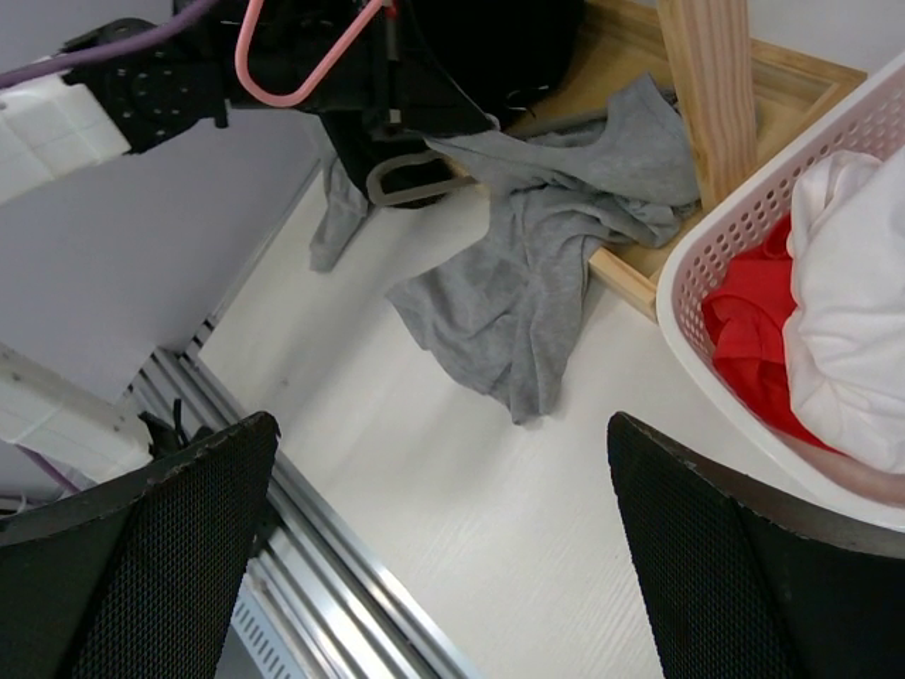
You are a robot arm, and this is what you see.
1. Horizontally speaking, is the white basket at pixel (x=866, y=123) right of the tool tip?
Yes
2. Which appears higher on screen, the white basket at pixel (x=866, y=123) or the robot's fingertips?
The white basket at pixel (x=866, y=123)
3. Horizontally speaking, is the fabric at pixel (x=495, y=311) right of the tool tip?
Yes
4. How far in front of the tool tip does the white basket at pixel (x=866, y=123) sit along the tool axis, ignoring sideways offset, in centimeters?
Approx. 29.3 cm
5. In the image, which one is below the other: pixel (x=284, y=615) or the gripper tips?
Pixel (x=284, y=615)
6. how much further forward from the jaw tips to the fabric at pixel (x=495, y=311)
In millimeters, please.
Approx. 303 mm
